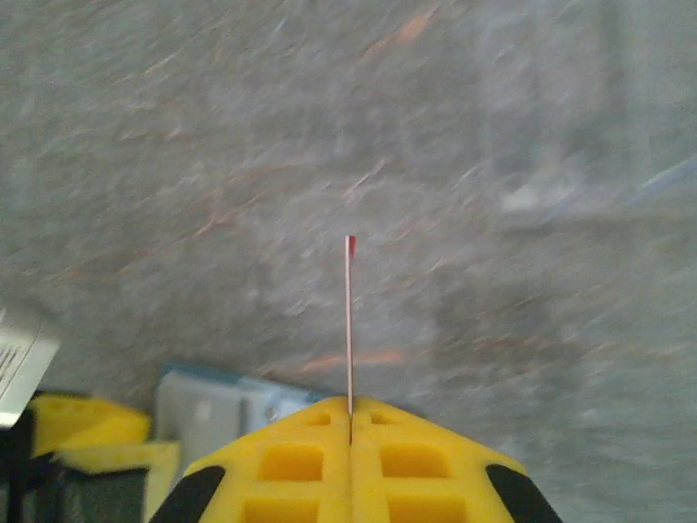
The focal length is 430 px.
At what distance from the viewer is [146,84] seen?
28.4 cm

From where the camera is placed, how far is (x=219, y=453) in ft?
0.223

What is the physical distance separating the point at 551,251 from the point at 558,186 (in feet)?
0.094

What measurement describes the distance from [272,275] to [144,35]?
199mm

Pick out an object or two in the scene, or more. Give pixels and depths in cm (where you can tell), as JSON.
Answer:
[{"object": "holder", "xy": [207, 405], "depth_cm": 24.0}, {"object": "thin reddish-orange credit card", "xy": [349, 329]}]

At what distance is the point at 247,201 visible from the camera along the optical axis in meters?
0.245

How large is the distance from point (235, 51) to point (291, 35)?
0.127 ft

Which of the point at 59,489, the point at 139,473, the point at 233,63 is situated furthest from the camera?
the point at 233,63

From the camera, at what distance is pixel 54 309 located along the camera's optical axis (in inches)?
11.61

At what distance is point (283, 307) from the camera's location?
230 millimetres

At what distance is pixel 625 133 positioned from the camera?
0.179 metres

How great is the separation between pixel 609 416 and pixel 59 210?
35.6 centimetres

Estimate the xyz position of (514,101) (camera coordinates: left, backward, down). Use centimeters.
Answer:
(-7.5, -19.7, -7.3)

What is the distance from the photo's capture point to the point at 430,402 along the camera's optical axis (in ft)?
0.646

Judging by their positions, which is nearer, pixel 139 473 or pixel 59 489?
pixel 59 489

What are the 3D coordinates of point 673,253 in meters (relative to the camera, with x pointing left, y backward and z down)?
(-0.128, -0.169, -0.002)

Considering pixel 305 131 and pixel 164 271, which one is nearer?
pixel 305 131

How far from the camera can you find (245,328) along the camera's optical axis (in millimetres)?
237
